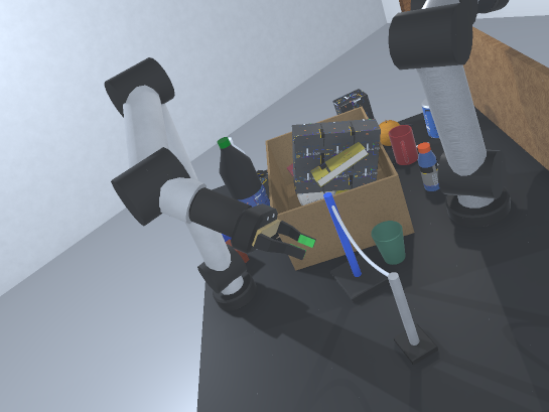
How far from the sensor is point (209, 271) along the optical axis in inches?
44.79

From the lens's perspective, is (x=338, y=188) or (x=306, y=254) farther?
(x=338, y=188)

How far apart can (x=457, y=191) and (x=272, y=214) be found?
0.585 meters

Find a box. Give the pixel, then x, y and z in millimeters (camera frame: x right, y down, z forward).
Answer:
(330, 144), at (141, -153, 1223)

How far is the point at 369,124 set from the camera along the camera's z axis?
4.036 ft

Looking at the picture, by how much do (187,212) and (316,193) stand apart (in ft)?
2.409

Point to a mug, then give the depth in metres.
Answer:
(403, 144), 1.349 metres

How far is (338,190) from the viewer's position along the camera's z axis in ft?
4.435

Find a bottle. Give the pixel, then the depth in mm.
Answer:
(428, 167), 1235 mm

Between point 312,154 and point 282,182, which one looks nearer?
point 312,154

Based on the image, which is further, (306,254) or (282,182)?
(282,182)

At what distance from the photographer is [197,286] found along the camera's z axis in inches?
104.01

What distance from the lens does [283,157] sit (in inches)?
58.87

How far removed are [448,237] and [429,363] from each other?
33.1 cm

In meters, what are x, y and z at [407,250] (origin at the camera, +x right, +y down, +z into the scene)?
(0.306, 0.101, 1.142)

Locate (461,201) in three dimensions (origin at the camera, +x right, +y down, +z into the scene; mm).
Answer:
(431, -10, 1135)

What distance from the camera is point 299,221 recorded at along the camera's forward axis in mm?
1144

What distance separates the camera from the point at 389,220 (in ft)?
3.789

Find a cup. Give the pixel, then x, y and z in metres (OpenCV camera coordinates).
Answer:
(393, 247), at (0.259, 0.089, 1.083)

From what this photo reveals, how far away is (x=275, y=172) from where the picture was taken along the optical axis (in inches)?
55.39

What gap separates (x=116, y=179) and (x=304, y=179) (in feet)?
2.206
